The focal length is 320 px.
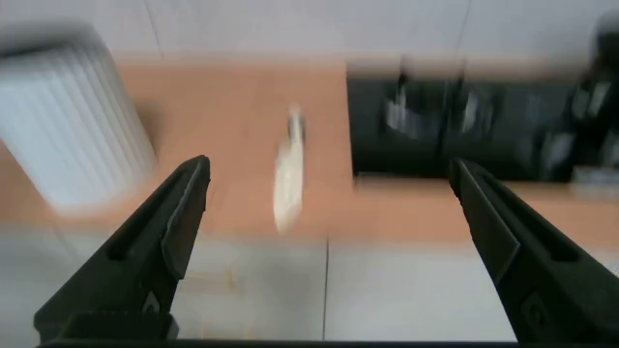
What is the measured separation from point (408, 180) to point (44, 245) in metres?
0.594

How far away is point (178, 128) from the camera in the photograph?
0.605 meters

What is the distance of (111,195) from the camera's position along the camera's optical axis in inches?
17.87

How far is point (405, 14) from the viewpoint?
0.828 m

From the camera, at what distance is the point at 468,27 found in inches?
33.30

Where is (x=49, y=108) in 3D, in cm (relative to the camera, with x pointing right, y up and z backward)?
(-29.3, 7.2, -35.6)

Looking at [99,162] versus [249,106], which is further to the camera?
[249,106]

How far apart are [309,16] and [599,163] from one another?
70.7cm

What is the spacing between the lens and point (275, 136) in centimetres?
58.2

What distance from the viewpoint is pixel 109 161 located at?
1.402 feet

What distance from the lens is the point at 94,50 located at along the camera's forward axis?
14.70 inches

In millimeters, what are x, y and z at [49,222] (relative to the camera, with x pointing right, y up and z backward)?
(-371, -74, -451)

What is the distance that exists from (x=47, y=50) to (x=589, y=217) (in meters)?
0.737

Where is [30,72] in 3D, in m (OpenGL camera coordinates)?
(-0.292, 0.104, -0.331)

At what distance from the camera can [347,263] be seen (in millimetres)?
547

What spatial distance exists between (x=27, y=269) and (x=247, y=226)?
1.559 ft

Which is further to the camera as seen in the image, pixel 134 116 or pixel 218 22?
pixel 218 22

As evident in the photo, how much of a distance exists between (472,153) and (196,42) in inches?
30.67

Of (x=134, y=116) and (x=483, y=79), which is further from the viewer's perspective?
(x=483, y=79)

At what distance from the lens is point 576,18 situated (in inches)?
32.40

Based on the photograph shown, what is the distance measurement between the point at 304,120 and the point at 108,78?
1.039ft
